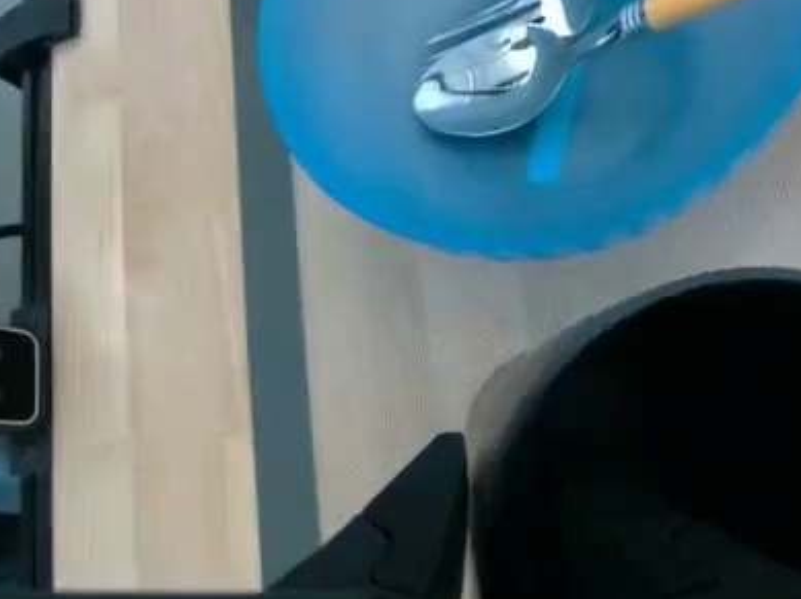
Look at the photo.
Question: If the camera had to dodge the cup @ [758, 484], which way should it dodge, left or right? Answer in JSON.
Answer: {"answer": "left"}

Question: For a narrow frame that holds only half the photo, right or left, which half should go in so the cup @ [758, 484] is included? Answer in JSON.
Answer: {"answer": "right"}

